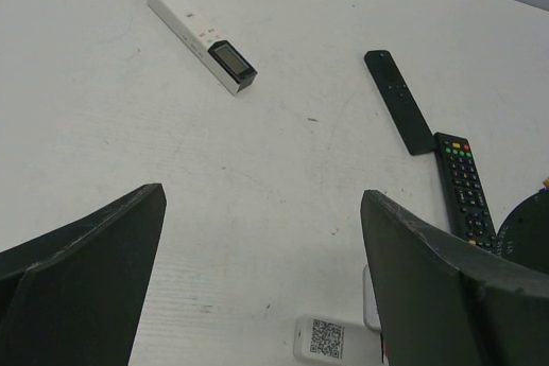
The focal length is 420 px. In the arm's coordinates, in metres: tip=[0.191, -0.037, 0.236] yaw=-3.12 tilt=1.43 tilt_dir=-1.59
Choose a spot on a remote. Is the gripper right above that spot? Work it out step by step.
Remote: pixel (412, 127)
Spot straight below the gripper: (177, 306)
Offset right in the image ~ 0.248 m
Offset up in the image ~ 0.221 m
Image right, in the arm's axes = (cos(yaw), sin(yaw)) = (cos(-3.12), sin(-3.12)) = (-1.000, -0.022)
Image up, in the arm's axes = (-sin(yaw), cos(yaw)) = (0.022, -1.000)
Move = offset right * image right + offset up * image up = 0.248 * (-1.000, -0.022) + 0.221 * (0.022, -1.000) = (-0.243, -0.226) m
New position = tip + move = (0.191, -0.037) + (-0.243, -0.226) = (-0.052, -0.263) m
Length of the move = sqrt((-0.243)**2 + (-0.226)**2) = 0.332 m
Lined up (within 0.02 m)? 0.332 >= 0.02, so no
